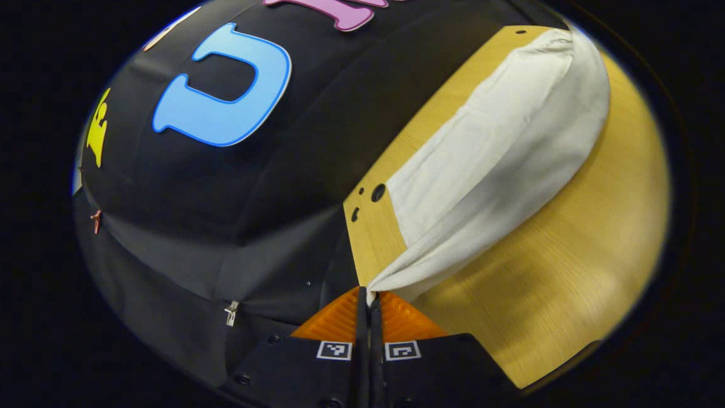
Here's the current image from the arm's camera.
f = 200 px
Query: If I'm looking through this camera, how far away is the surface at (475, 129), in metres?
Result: 0.313 metres.
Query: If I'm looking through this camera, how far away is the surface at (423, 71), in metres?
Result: 0.391 metres.
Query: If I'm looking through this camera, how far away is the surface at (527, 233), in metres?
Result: 0.180 metres.
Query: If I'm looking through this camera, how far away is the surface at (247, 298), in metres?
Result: 0.505 metres.
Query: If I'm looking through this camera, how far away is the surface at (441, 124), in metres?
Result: 0.418 metres.
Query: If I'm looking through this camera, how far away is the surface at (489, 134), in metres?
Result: 0.282 metres.
